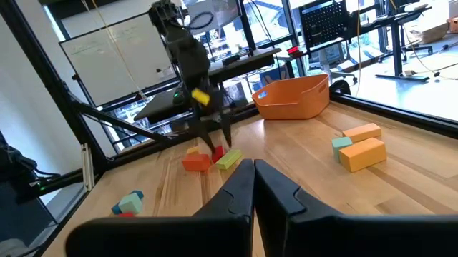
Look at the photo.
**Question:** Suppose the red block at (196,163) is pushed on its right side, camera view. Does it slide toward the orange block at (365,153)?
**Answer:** No.

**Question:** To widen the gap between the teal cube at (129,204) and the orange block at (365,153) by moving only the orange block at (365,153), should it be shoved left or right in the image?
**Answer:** Right.

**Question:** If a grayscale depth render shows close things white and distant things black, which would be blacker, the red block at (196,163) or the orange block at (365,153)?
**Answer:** The red block.

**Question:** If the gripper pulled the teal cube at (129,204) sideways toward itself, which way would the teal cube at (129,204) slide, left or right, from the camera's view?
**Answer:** Right.

